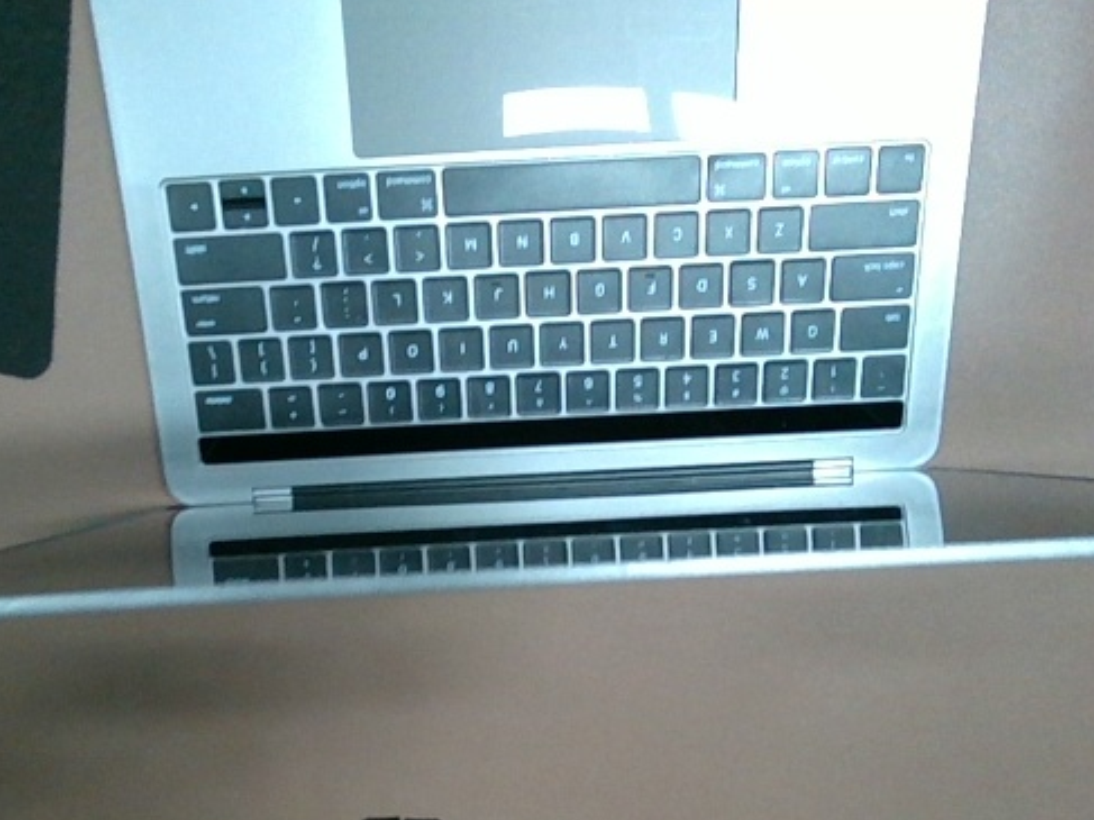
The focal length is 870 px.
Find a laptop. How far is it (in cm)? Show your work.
Pixel: (477, 250)
Edge pixels: (133, 262), (955, 262)
Apparent size = 955 - 133 = 822 px
Real size: about 30.3 cm
Depth = focal length * real size / apparent size = 870 * 30.3 / 822 = 32.1 cm
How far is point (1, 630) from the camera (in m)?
0.365
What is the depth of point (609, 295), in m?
0.321
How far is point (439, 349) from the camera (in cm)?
32.6
